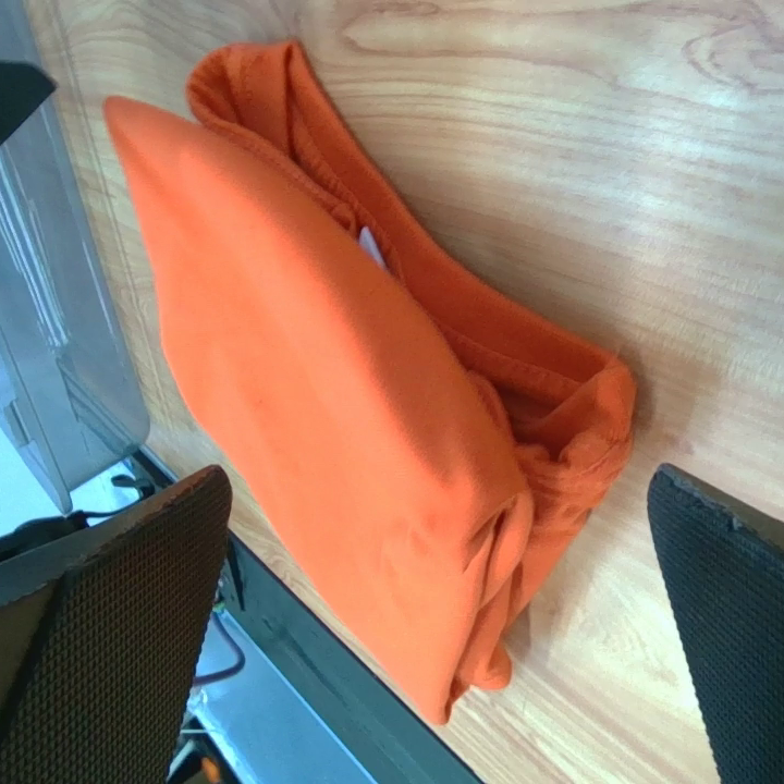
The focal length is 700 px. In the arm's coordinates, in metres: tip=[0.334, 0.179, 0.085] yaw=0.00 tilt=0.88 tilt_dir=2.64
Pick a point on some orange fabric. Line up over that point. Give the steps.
Orange fabric: pixel (414, 415)
Spot straight below the gripper: (616, 374)
Offset right in the image ≈ -0.034 m
Offset up in the image ≈ -0.009 m
Image right, in the arm's axes = (cos(yaw), sin(yaw)) = (cos(0.00), sin(0.00)) = (1.000, 0.000)
Image up, in the arm's axes = (-sin(yaw), cos(yaw)) = (0.000, 1.000)
Move = offset right × image right + offset up × image up = -0.034 × (1.000, 0.000) + (-0.009) × (0.000, 1.000) = (-0.034, -0.009) m
Goal = tip + move = (0.334, 0.179) + (-0.034, -0.009) = (0.300, 0.170) m
Length of the move = √((-0.034)² + (-0.009)²) = 0.035 m
Lined up already (within 0.02 m)? 0.035 ≥ 0.02, so no
